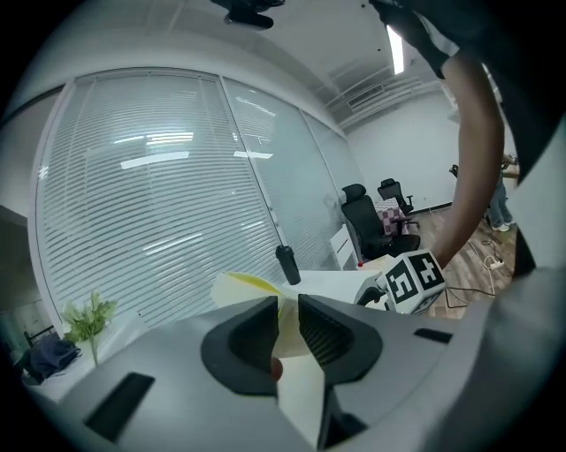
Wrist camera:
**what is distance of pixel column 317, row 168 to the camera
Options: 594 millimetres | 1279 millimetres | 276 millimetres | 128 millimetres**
1279 millimetres

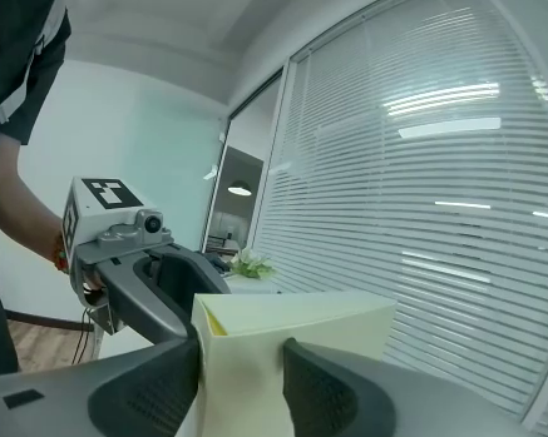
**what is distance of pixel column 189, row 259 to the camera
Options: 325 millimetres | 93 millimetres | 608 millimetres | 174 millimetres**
174 millimetres

